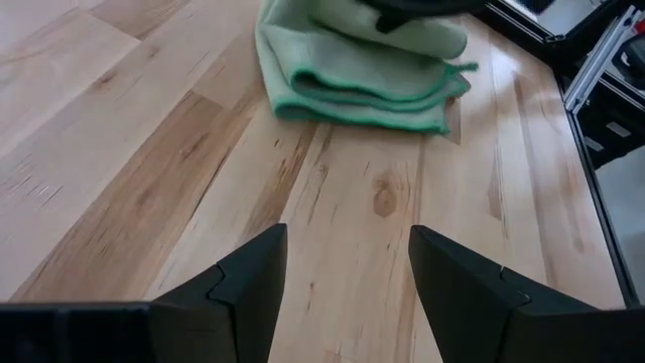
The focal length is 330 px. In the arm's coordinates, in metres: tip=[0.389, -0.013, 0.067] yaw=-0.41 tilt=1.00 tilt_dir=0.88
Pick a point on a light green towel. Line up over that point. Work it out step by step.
Light green towel: pixel (352, 66)
Spot straight below the gripper: (281, 303)
Offset right in the image ≈ 0.036 m
Offset up in the image ≈ 0.185 m
Image right, in the arm's axes = (cos(yaw), sin(yaw)) = (cos(-0.41), sin(-0.41)) = (0.917, -0.399)
Image up, in the arm's axes = (-sin(yaw), cos(yaw)) = (0.399, 0.917)
Move = offset right × image right + offset up × image up = 0.036 × (0.917, -0.399) + 0.185 × (0.399, 0.917) = (0.107, 0.155) m
New position = tip + move = (0.389, -0.013) + (0.107, 0.155) = (0.496, 0.142) m
Length of the move = √(0.107² + 0.155²) = 0.188 m
Already lined up (within 0.02 m)? 0.188 ≥ 0.02, so no
